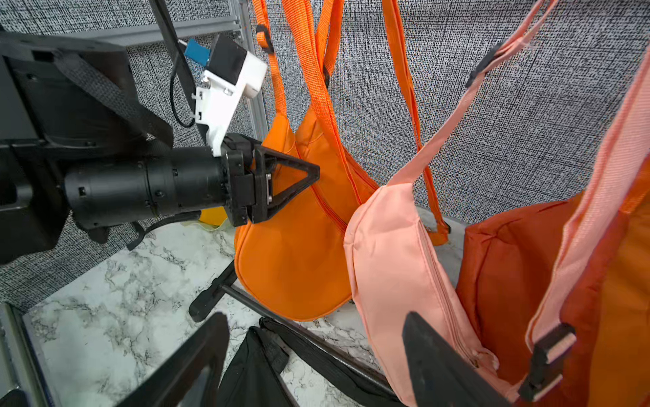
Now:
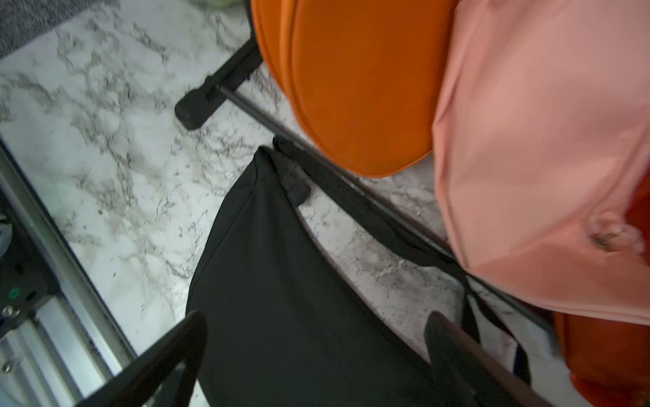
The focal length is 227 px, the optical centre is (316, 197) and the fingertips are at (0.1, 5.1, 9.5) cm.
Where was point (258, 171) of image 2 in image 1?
[248, 347]
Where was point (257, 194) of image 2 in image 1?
[249, 368]
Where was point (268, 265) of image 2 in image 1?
out of view
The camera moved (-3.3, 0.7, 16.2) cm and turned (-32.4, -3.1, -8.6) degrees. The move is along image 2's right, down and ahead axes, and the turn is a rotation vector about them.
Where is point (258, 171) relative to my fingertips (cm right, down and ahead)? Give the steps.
In image 1: (248, 347)
Lens distortion: small, but non-square pixels can throw off triangulation
Depth by eye ≈ 27.8 cm
Right of the camera = (x - centre x) × depth / focal length = (258 - 316) × 27.8 / 227 = -7.1 cm
Down from the camera = (y - centre y) × depth / focal length = (171 - 197) × 27.8 / 227 = -3.2 cm
From the fingertips = (right, down, depth) - fingertips = (-7.1, -3.2, 27.8) - (0.1, 5.1, 9.5) = (-7.2, -8.3, 18.3) cm
Between the fingers? no
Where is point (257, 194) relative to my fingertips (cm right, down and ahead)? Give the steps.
In image 1: (249, 368)
Lens distortion: small, but non-square pixels can throw off triangulation
Depth by eye ≈ 26.8 cm
Right of the camera = (x - centre x) × depth / focal length = (257 - 316) × 26.8 / 227 = -7.0 cm
Down from the camera = (y - centre y) × depth / focal length = (194 - 197) × 26.8 / 227 = -0.4 cm
From the fingertips = (right, down, depth) - fingertips = (-7.0, -0.4, 26.8) - (0.1, 5.1, 9.5) = (-7.1, -5.5, 17.3) cm
Between the fingers? no
